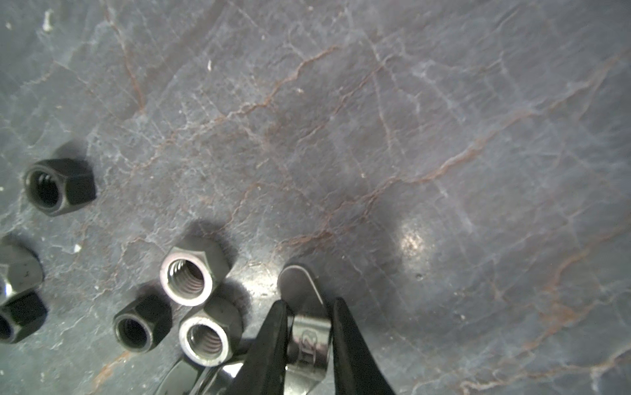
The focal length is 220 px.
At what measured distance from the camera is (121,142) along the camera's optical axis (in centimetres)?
9.6

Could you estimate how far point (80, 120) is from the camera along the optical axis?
0.10 meters

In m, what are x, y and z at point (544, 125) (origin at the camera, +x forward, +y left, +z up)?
(0.074, -0.079, 0.020)

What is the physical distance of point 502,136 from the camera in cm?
7.6

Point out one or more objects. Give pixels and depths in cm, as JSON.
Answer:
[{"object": "silver wing nut", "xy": [300, 284], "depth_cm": 9.5}]

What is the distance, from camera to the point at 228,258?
3.93 inches

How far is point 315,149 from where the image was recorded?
0.09 meters

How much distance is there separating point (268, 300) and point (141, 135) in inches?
3.44

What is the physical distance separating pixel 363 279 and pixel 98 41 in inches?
5.59

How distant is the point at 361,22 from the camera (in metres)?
0.08

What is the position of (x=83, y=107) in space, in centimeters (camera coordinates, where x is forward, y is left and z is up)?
(9.6, 9.8, 3.3)

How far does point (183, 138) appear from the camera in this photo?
9.2 cm

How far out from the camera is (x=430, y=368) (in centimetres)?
9.6

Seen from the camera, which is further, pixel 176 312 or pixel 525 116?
pixel 176 312

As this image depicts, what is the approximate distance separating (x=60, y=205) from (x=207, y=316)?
76 mm

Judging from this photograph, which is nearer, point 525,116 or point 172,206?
point 525,116

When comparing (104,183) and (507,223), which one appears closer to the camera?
(507,223)

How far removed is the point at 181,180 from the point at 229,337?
0.07 meters
